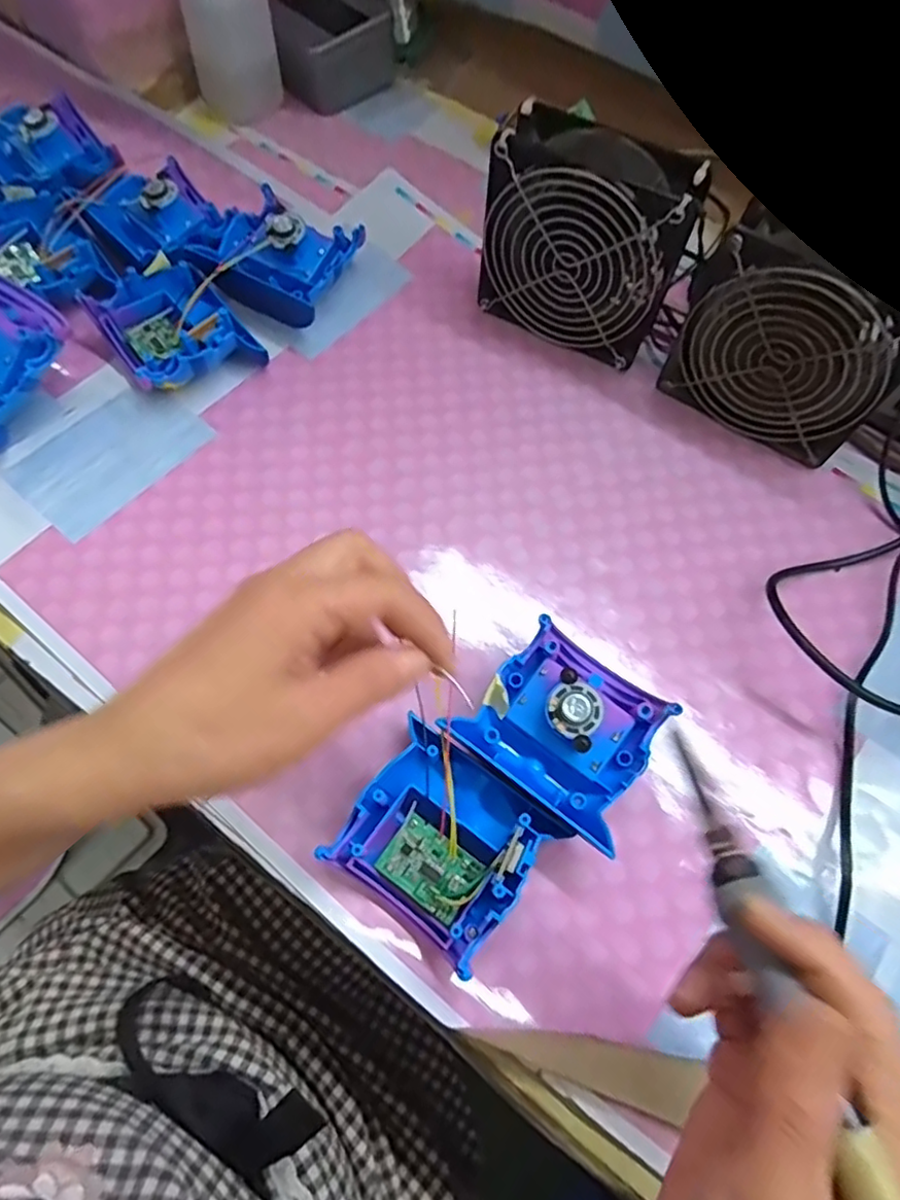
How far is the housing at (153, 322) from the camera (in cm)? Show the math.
Endpoints: (80, 297), (267, 363)
Physical size: about 13.0 cm
Size in the image = sqrt((267 - 80)^2 + (363 - 297)^2) = 198 px
Focal length: about 630 px
Depth = focal length * physical size / size in the image = 630 * 13.0 / 198 = 41.4 cm
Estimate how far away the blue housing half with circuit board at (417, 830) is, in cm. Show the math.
Endpoints: (368, 784), (513, 908)
Physical size: about 8.9 cm
Size in the image = sqrt((513 - 368)^2 + (908 - 784)^2) = 191 px
Depth = focal length * physical size / size in the image = 630 * 8.9 / 191 = 29.4 cm
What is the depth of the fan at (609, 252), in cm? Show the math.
Endpoints: (614, 129), (539, 337)
Physical size: about 14.0 cm
Size in the image = sqrt((614 - 539)^2 + (337 - 129)^2) = 221 px
Depth = focal length * physical size / size in the image = 630 * 14.0 / 221 = 39.9 cm
